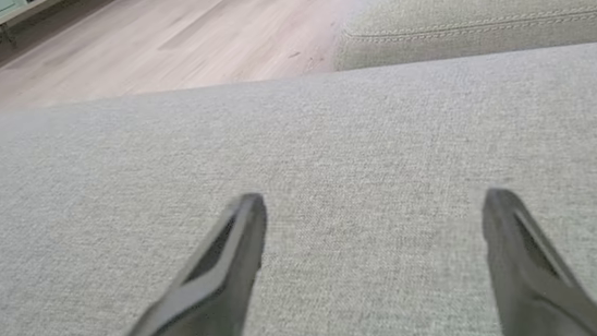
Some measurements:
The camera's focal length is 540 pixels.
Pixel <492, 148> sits 21 cm from the camera.
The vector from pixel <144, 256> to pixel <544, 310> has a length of 18 cm.
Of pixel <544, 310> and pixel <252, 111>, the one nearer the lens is pixel <544, 310>.
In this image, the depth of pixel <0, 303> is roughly 23 cm.
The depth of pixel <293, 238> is 20 cm.
